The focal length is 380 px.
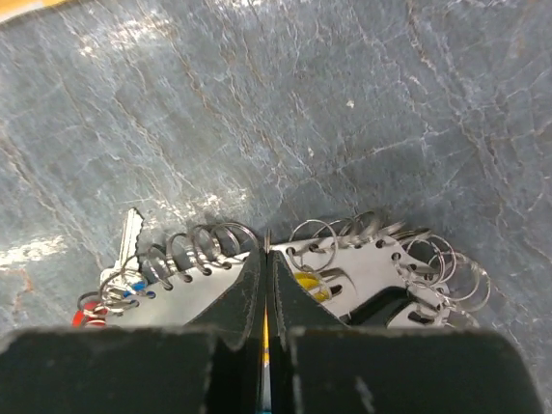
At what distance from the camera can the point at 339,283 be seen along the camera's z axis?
164mm

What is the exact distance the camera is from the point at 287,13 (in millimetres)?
149

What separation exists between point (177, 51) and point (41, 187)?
9.3 centimetres

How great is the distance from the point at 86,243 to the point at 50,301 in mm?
42

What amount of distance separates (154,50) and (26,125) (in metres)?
0.070

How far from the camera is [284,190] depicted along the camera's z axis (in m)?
0.170

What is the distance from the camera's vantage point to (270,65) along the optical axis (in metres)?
0.155

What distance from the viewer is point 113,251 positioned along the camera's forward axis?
0.185m

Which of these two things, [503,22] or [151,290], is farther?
[151,290]

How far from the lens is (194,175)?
0.171m

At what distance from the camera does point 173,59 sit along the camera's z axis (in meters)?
0.157

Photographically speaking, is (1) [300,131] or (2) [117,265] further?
(2) [117,265]

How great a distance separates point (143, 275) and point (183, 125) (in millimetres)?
78

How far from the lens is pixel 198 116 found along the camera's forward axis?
6.43 inches

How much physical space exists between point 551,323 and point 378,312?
3.57 inches

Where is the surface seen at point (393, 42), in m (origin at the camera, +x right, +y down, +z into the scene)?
(0.047, -0.066, 0.150)

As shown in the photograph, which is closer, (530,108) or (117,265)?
(530,108)

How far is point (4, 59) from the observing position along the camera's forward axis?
16.1 centimetres

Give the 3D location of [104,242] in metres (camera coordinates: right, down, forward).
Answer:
(-0.084, 0.018, 0.184)

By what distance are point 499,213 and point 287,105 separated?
10.5 centimetres

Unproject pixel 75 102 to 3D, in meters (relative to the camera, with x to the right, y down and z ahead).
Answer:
(-0.089, -0.046, 0.165)
